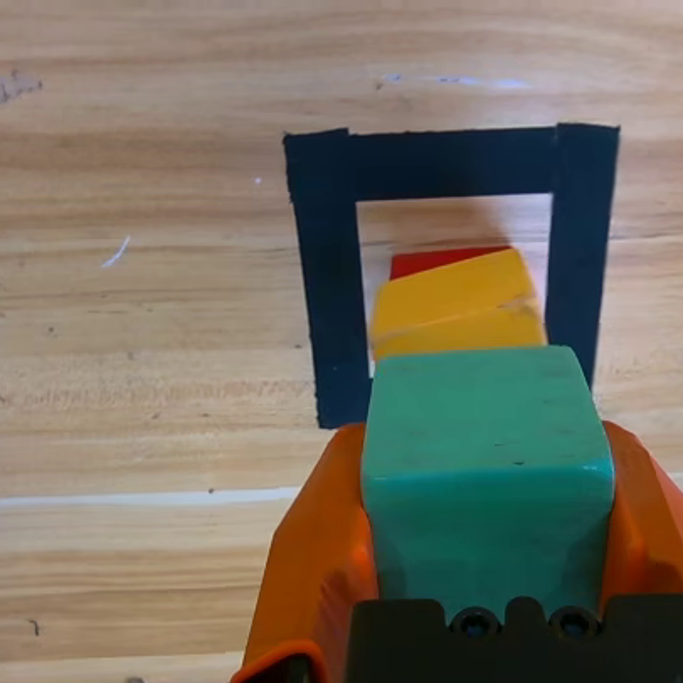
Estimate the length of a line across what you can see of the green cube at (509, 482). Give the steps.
Physical size: about 3.9 cm
Opposite edges: (364, 492), (612, 476)
Size in the image = sqrt((612 - 364)^2 + (492 - 476)^2) = 249 px
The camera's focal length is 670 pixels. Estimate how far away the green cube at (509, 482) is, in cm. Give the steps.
Distance from the camera = focal length * physical size / size in the image = 670 * 3.9 / 249 = 10.5 cm
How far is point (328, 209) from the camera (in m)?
0.210
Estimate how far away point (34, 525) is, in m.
0.265
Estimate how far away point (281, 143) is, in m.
0.200
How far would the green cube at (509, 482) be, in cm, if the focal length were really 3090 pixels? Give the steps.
Distance from the camera = focal length * physical size / size in the image = 3090 * 3.9 / 249 = 48.4 cm
